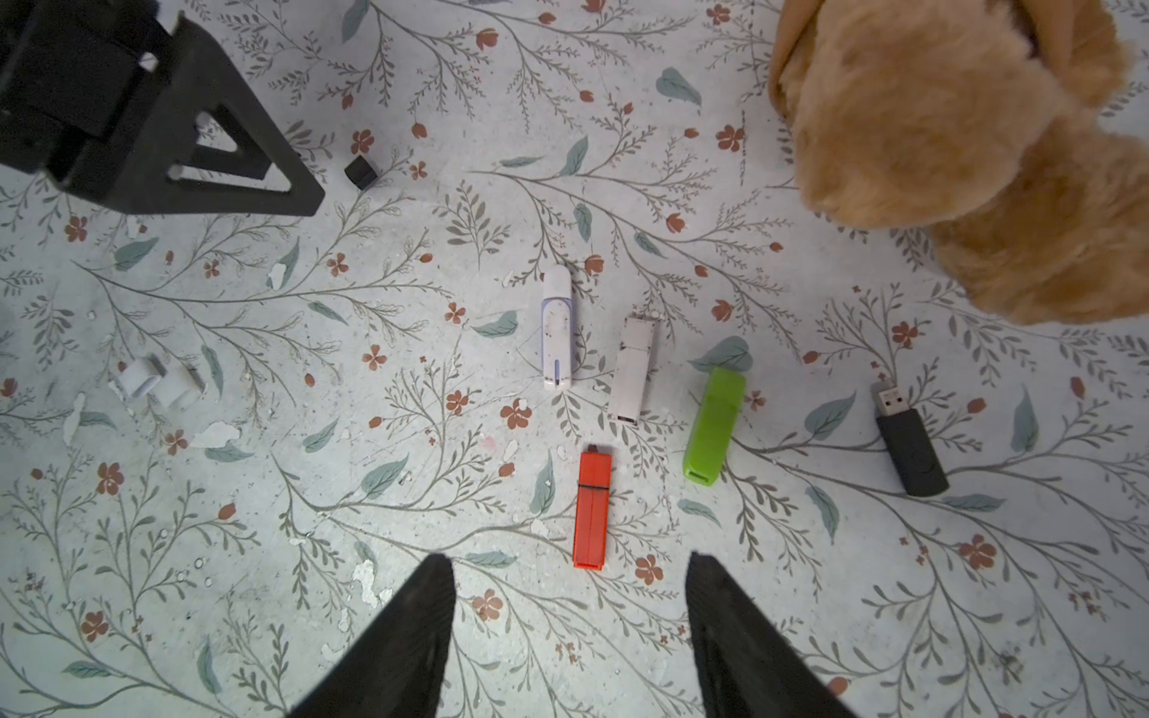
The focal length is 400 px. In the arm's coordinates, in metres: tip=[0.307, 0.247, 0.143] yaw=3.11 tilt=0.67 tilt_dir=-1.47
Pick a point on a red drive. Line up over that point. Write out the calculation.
Red drive: pixel (592, 511)
Spot straight below the gripper: (594, 503)
Offset right in the image ≈ -0.001 m
Offset up in the image ≈ -0.004 m
Image right, in the arm's axes = (cos(yaw), sin(yaw)) = (cos(3.11), sin(3.11)) = (-1.000, 0.032)
Image up, in the arm's axes = (-sin(yaw), cos(yaw)) = (-0.032, -1.000)
Move = offset right × image right + offset up × image up = -0.001 × (-1.000, 0.032) + (-0.004) × (-0.032, -1.000) = (0.001, 0.004) m
Goal = tip + move = (0.307, 0.247) + (0.001, 0.004) = (0.308, 0.251) m
Distance to move = √(0.001² + 0.004²) = 0.004 m
Lined up before moving (within 0.02 m)? 0.004 < 0.02, so yes
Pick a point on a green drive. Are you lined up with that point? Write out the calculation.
Green drive: pixel (715, 423)
Spot straight below the gripper: (594, 503)
Offset right in the image ≈ 0.064 m
Offset up in the image ≈ 0.039 m
Image right, in the arm's axes = (cos(yaw), sin(yaw)) = (cos(3.11), sin(3.11)) = (-1.000, 0.032)
Image up, in the arm's axes = (-sin(yaw), cos(yaw)) = (-0.032, -1.000)
Move = offset right × image right + offset up × image up = 0.064 × (-1.000, 0.032) + 0.039 × (-0.032, -1.000) = (-0.065, -0.037) m
Goal = tip + move = (0.307, 0.247) + (-0.065, -0.037) = (0.242, 0.210) m
Distance to move = √((-0.065)² + (-0.037)²) = 0.075 m
Lined up (within 0.02 m)? 0.075 ≥ 0.02, so no
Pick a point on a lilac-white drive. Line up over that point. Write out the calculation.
Lilac-white drive: pixel (556, 327)
Spot straight below the gripper: (594, 503)
Offset right in the image ≈ -0.021 m
Offset up in the image ≈ 0.088 m
Image right, in the arm's axes = (cos(yaw), sin(yaw)) = (cos(3.11), sin(3.11)) = (-1.000, 0.032)
Image up, in the arm's axes = (-sin(yaw), cos(yaw)) = (-0.032, -1.000)
Move = offset right × image right + offset up × image up = -0.021 × (-1.000, 0.032) + 0.088 × (-0.032, -1.000) = (0.018, -0.089) m
Goal = tip + move = (0.307, 0.247) + (0.018, -0.089) = (0.325, 0.158) m
Distance to move = √(0.018² + (-0.089)²) = 0.091 m
Lined up before moving (within 0.02 m)? 0.091 ≥ 0.02, so no
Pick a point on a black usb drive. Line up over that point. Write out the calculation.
Black usb drive: pixel (912, 448)
Spot straight below the gripper: (594, 503)
Offset right in the image ≈ 0.161 m
Offset up in the image ≈ 0.028 m
Image right, in the arm's axes = (cos(yaw), sin(yaw)) = (cos(3.11), sin(3.11)) = (-1.000, 0.032)
Image up, in the arm's axes = (-sin(yaw), cos(yaw)) = (-0.032, -1.000)
Move = offset right × image right + offset up × image up = 0.161 × (-1.000, 0.032) + 0.028 × (-0.032, -1.000) = (-0.162, -0.023) m
Goal = tip + move = (0.307, 0.247) + (-0.162, -0.023) = (0.145, 0.224) m
Distance to move = √((-0.162)² + (-0.023)²) = 0.164 m
Lined up before moving (within 0.02 m)? 0.164 ≥ 0.02, so no
